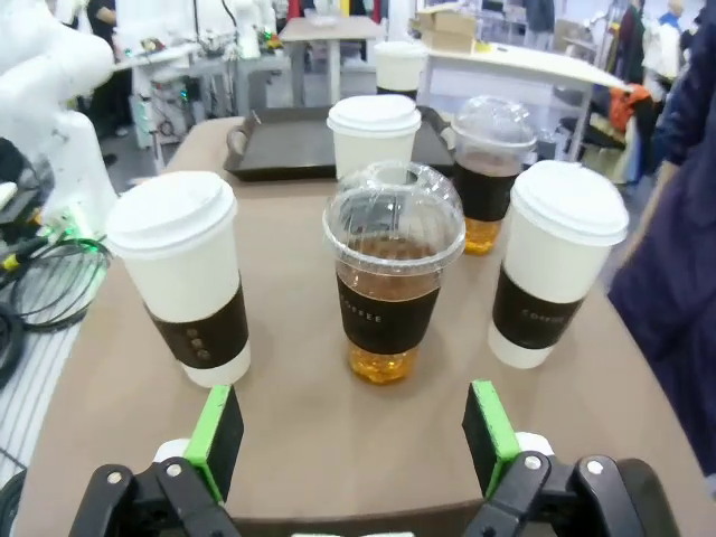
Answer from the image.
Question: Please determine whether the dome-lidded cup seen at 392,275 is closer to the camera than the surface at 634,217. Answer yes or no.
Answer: Yes.

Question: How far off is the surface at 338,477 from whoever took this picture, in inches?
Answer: The depth is 11 in.

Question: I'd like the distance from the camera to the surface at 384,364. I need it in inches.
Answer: It's about 12 in away.

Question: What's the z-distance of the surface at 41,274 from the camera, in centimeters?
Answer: Estimated at 64 cm.

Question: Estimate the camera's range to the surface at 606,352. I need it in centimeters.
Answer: The surface at 606,352 sits about 35 cm away.

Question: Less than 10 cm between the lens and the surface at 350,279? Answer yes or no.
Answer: No.

